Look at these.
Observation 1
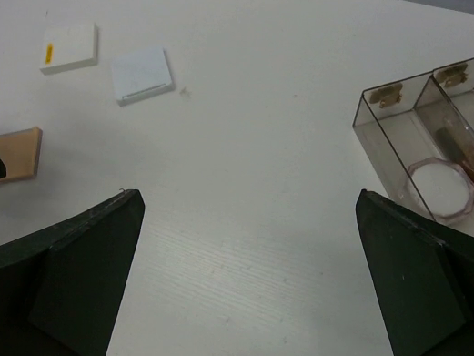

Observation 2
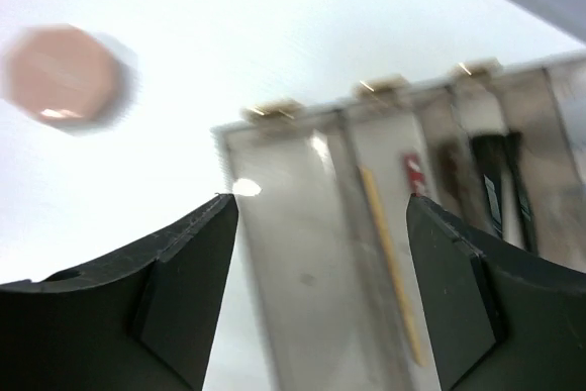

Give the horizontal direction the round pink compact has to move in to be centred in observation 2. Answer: right
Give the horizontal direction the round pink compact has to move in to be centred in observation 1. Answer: left
